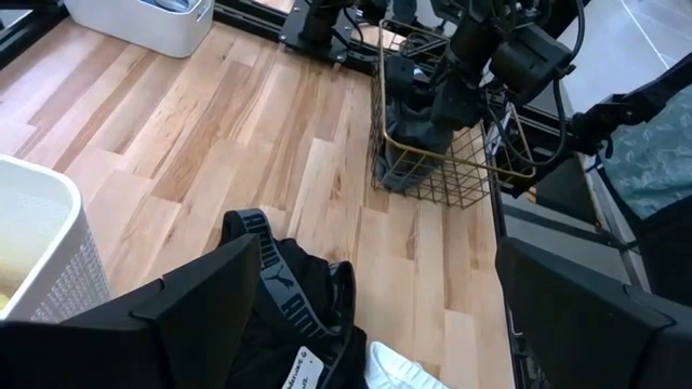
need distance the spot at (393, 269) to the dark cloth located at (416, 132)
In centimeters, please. 18.8 cm
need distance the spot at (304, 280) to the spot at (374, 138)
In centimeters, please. 29.4 cm
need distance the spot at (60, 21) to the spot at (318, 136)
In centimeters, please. 42.4 cm
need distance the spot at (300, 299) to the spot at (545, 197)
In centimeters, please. 216.8 cm
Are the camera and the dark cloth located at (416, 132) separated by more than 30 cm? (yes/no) yes
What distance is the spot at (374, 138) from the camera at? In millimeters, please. 581 mm
